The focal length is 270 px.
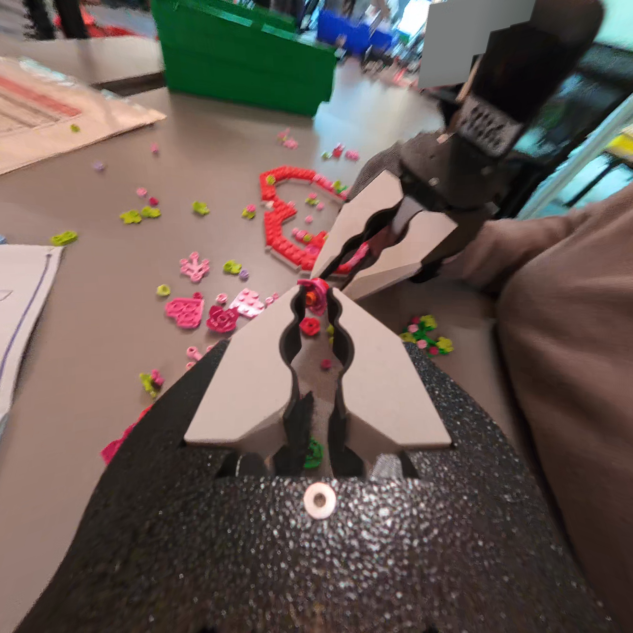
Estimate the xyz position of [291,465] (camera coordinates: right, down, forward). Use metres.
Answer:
(-0.014, 0.083, 0.148)

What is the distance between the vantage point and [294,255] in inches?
9.78

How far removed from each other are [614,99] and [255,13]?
117.2 cm

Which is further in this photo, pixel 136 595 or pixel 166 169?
pixel 166 169

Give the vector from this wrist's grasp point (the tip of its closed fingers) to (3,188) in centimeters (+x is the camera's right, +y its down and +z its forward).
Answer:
(-25.5, -8.9, 6.4)

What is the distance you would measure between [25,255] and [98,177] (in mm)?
115

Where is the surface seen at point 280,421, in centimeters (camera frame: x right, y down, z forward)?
(-0.9, 2.7, 6.9)

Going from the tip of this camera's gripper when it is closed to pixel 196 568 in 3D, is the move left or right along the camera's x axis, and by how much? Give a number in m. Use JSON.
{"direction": "left", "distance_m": 0.019}

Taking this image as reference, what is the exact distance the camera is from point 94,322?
6.69 inches

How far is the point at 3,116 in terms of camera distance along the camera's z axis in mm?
271

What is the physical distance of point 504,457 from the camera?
0.061 metres

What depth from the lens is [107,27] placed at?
2130 mm

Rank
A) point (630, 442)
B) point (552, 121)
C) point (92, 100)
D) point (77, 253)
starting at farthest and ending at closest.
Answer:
point (552, 121) > point (92, 100) > point (77, 253) > point (630, 442)

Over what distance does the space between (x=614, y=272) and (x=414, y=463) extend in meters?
0.237

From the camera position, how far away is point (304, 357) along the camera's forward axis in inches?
7.72

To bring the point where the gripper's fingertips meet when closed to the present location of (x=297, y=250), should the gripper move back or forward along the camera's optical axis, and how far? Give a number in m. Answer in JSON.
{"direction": "forward", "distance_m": 0.099}

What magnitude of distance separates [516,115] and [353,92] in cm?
87.4

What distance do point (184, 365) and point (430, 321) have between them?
0.207 m

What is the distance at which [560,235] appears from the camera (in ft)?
0.885

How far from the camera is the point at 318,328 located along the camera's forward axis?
21.1 centimetres

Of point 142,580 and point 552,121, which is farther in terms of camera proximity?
point 552,121

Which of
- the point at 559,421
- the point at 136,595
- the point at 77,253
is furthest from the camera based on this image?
the point at 77,253

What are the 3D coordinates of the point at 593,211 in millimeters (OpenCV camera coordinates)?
(265, -101, 254)

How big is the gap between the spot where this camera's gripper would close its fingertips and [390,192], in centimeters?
9.6

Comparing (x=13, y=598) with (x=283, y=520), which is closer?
(x=283, y=520)

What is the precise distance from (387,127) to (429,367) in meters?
0.772

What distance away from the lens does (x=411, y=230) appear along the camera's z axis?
0.584ft
